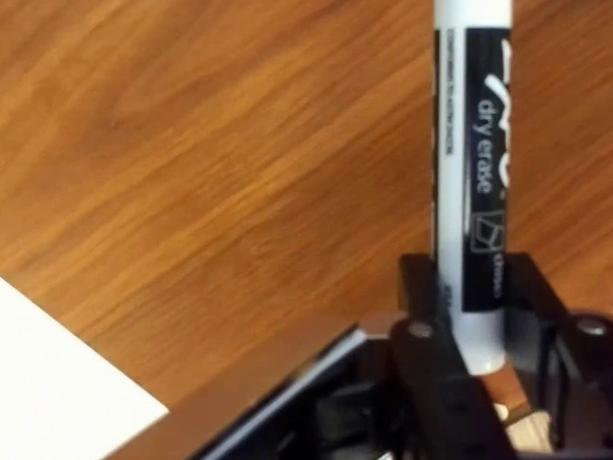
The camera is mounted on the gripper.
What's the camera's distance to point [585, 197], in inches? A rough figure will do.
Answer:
10
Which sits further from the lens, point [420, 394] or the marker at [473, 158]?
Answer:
marker at [473, 158]
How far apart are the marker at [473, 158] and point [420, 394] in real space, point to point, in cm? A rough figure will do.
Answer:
7
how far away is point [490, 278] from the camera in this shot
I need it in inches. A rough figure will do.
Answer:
6
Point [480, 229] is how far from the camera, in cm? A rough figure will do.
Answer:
15
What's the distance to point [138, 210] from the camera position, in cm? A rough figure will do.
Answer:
26
